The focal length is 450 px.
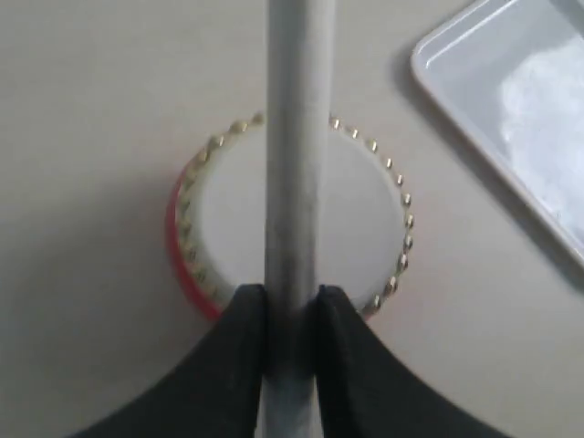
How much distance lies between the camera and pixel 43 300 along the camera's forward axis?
0.29m

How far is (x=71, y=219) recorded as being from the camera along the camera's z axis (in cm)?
30.6

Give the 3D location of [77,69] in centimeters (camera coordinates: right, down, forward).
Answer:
(-15.7, -9.5, 33.4)

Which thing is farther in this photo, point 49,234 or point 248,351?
point 49,234

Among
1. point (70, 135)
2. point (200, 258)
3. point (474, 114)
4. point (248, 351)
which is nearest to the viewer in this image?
point (248, 351)

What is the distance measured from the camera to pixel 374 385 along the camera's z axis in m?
0.07

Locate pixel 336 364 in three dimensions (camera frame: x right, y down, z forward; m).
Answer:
(0.008, 0.030, 0.083)

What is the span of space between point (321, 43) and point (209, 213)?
0.441ft

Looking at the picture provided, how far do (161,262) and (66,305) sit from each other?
0.06 metres

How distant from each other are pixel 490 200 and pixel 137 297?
10.79 inches

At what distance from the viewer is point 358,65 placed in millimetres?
370

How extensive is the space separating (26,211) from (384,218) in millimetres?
237

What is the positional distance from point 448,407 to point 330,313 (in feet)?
0.12

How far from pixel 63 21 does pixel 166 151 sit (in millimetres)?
128

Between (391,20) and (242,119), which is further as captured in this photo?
(391,20)

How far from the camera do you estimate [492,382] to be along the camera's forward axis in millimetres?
323

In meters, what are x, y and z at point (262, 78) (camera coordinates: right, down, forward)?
(-0.022, -0.095, 0.355)

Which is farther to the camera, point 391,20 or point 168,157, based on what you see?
point 391,20

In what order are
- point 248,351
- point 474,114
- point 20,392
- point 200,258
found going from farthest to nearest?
point 474,114, point 20,392, point 200,258, point 248,351

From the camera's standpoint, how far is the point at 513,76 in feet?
1.28

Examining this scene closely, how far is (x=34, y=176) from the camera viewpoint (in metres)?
0.31

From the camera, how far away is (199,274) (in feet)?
0.70

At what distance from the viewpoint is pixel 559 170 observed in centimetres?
37.5
